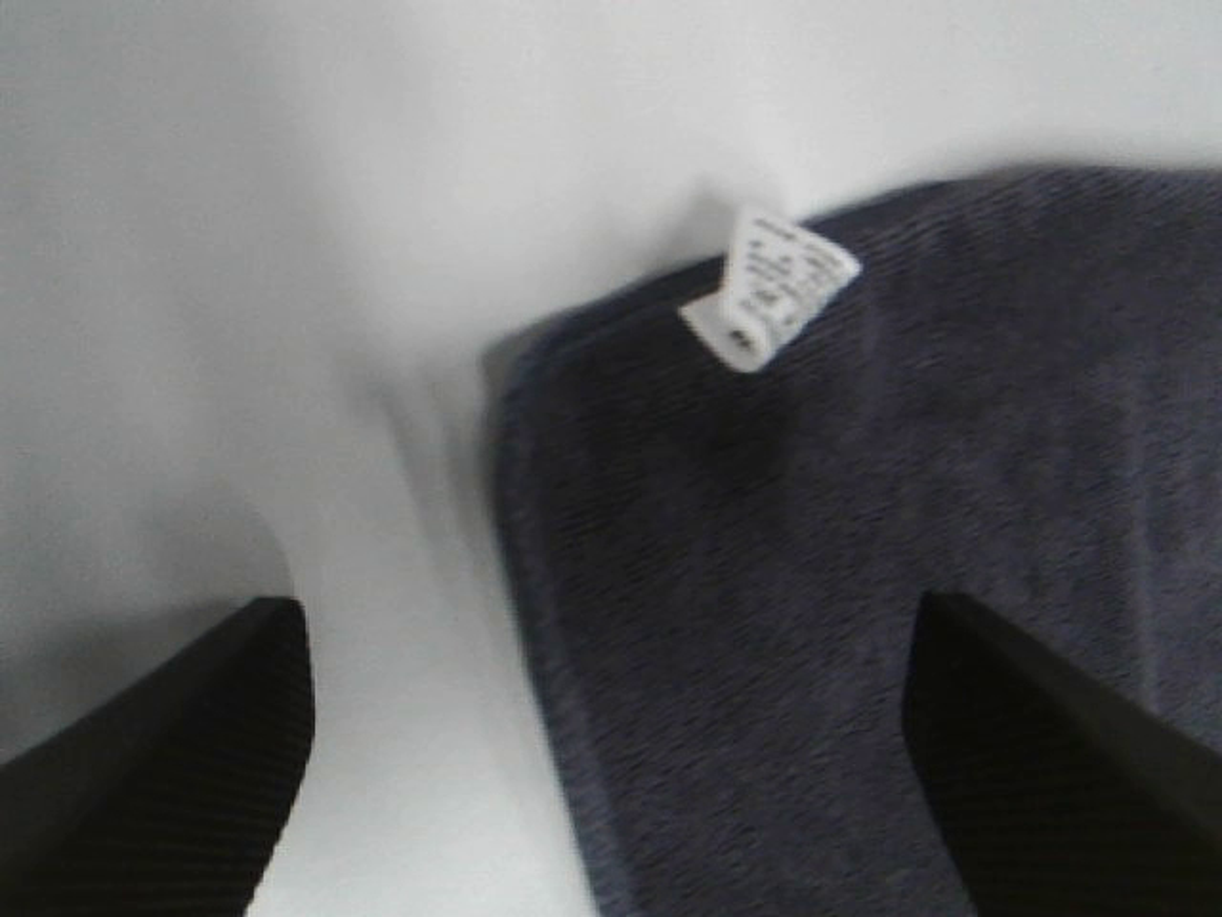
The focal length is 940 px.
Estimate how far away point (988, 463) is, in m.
0.17
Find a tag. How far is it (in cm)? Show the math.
Location: (783, 276)
Opposite edges: (703, 339), (811, 231)
Apparent size = √((811 - 703)² + (339 - 231)²) = 153 px
True size ≈ 2.3 cm
Distance = focal length · true size / apparent size = 940 · 2.3 / 153 = 14.1 cm
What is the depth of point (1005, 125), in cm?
17.0
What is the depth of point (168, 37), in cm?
11.0
